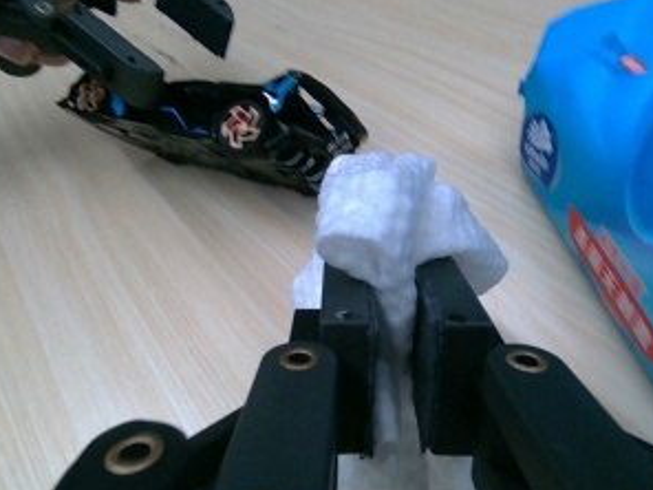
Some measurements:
(1) Report the point-to-point distance between the spot at pixel [490, 341] and the spot at pixel [323, 153].
Options: 5.7 in | 3.4 in
Solution: 5.7 in
(2) Which object lies further away from the lens, the spot at pixel [334, 274] or the spot at pixel [323, 153]?
Options: the spot at pixel [334, 274] | the spot at pixel [323, 153]
Solution: the spot at pixel [323, 153]
(3) i need the depth for the spot at pixel [576, 188]
Options: 3.7 in | 11.1 in | 19.3 in | 6.4 in
Solution: 6.4 in
(4) Distance between the spot at pixel [155, 473] and the spot at pixel [76, 91] please
Options: 19.5 in | 9.1 in
Solution: 9.1 in
(5) The spot at pixel [201, 129] is it farther from camera than the spot at pixel [490, 341]?
Options: Yes | No
Solution: Yes
(6) What distance separates the spot at pixel [155, 473] from the camera?
Options: 3.1 in | 0.8 in | 2.0 in | 1.3 in
Solution: 2.0 in
(7) The spot at pixel [76, 91] is less than 7 in from camera, true?
Options: Yes | No
Solution: No
